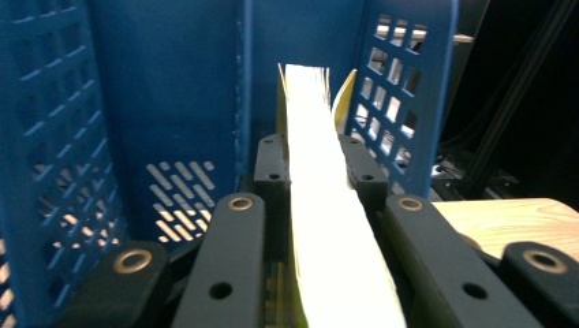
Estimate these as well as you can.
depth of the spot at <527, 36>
~1242 mm
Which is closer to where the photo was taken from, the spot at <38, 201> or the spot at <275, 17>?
the spot at <38, 201>
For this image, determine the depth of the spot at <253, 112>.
~213 mm
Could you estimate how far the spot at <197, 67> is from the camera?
~188 mm
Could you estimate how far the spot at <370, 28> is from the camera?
~179 mm
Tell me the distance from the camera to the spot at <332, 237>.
~73 mm
